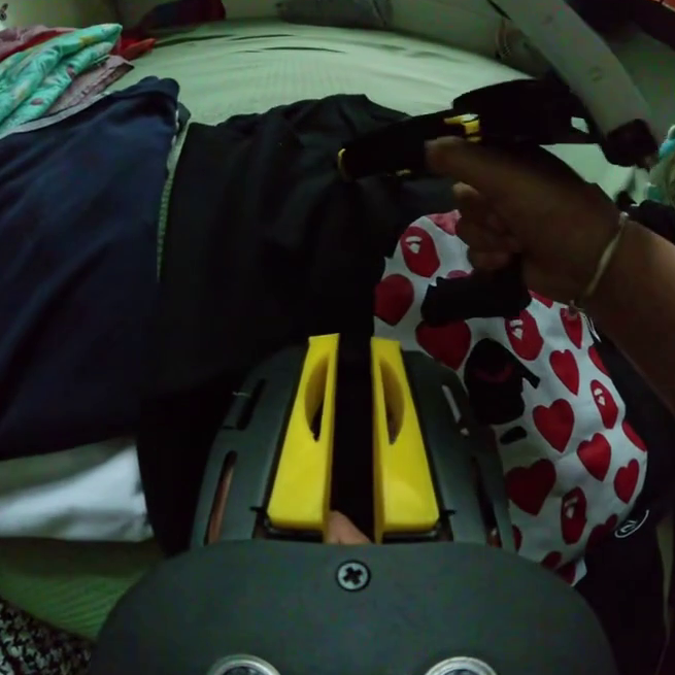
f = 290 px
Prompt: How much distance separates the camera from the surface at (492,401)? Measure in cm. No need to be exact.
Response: 21

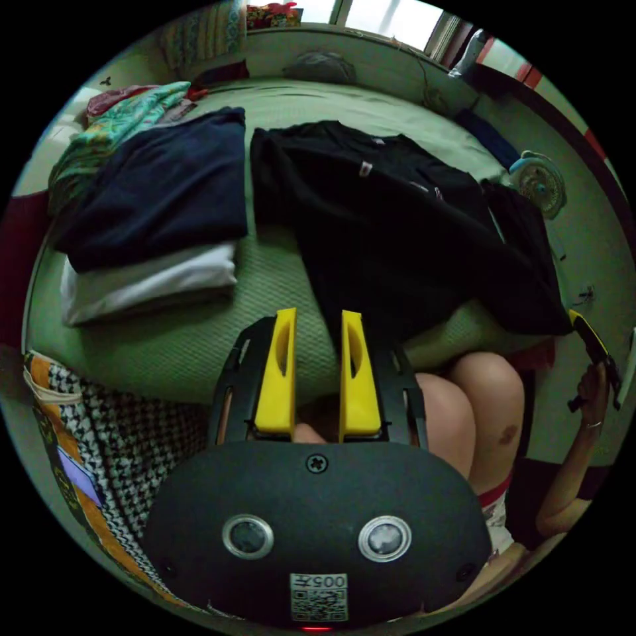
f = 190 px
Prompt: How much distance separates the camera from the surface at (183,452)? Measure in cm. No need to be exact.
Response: 45

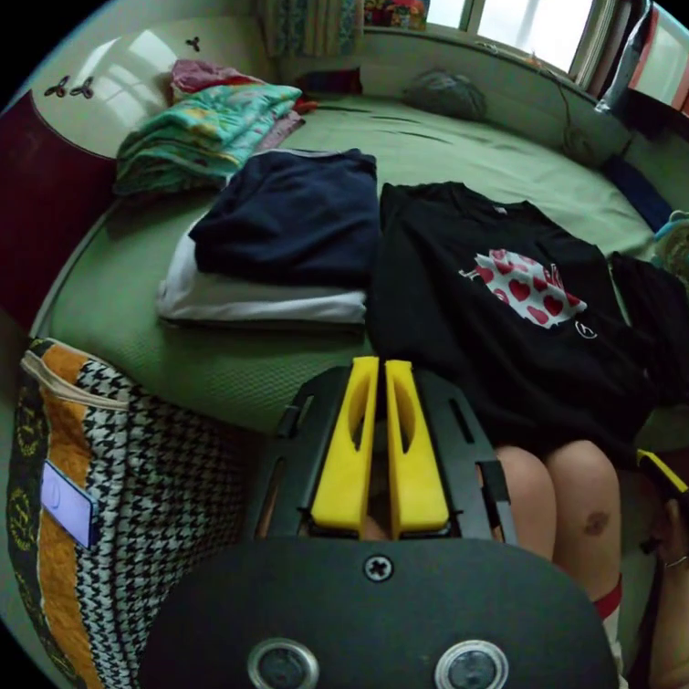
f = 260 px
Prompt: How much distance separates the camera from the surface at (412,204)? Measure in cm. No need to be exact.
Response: 53

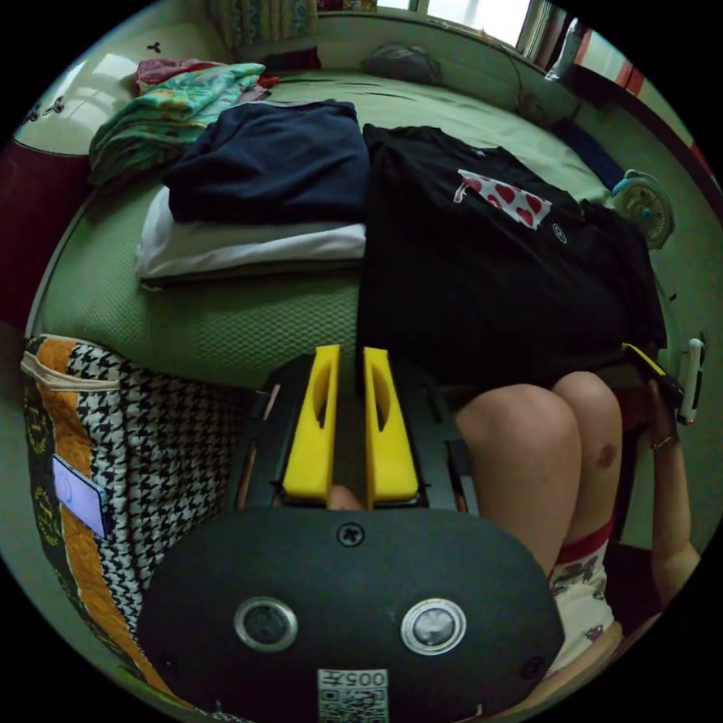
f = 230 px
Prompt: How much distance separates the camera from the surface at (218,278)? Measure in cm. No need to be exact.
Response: 27

